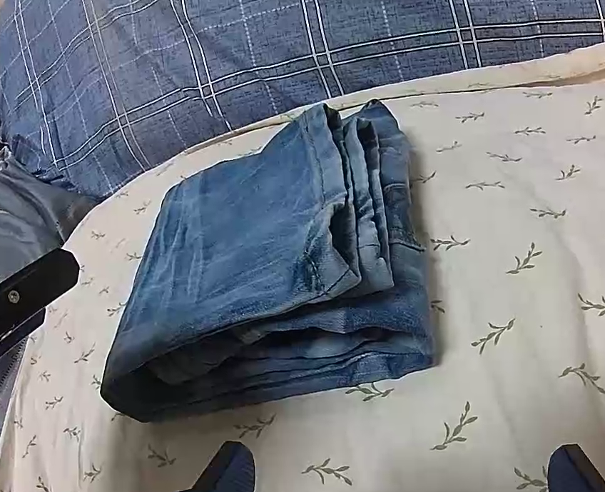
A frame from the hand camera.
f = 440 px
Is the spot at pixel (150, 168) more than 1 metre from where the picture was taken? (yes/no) no
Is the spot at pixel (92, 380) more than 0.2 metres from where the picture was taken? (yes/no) yes
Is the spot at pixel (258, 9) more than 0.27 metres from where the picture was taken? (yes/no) yes
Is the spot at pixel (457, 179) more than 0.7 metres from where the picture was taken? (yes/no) no
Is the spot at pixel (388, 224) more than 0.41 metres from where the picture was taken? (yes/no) no
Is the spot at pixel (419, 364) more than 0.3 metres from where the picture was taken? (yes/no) no
